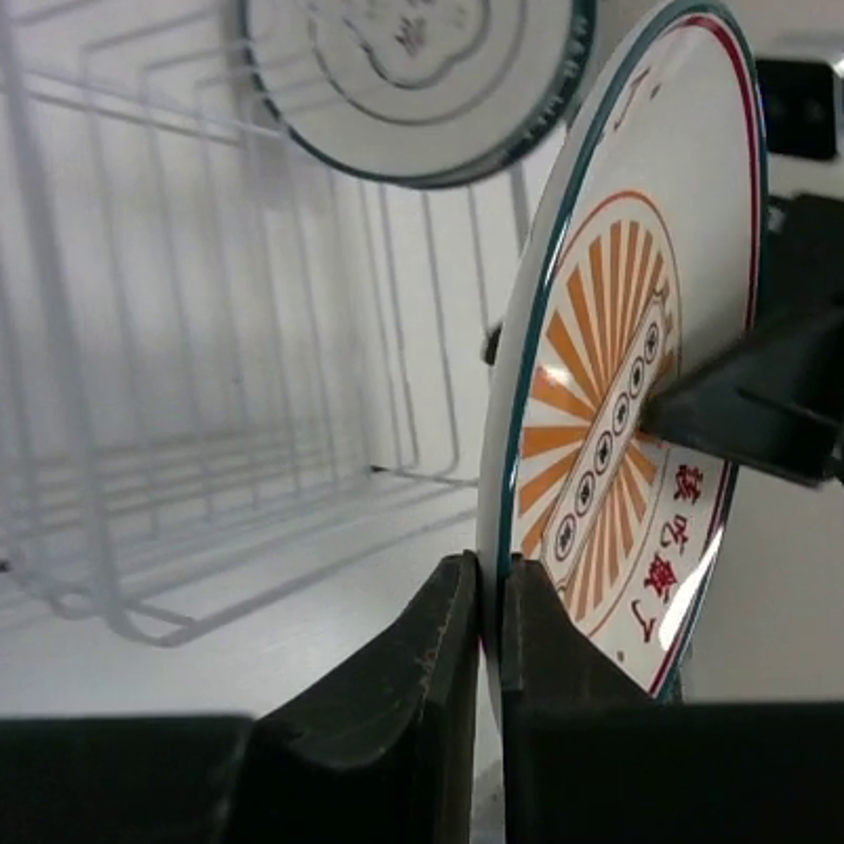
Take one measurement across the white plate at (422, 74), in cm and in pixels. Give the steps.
Actual span ≈ 17.9 cm
Opposite edges: (255, 73), (581, 73)
Apparent span = 581 - 255 = 326 px
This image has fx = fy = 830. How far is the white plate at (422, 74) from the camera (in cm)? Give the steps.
Depth = focal length * actual span / apparent span = 830 * 17.9 / 326 = 45.6 cm
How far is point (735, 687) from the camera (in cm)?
103.7
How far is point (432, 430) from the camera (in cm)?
59.4
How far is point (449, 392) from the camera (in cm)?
61.7
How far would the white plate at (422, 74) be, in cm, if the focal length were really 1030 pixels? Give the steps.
Depth = focal length * actual span / apparent span = 1030 * 17.9 / 326 = 56.6 cm
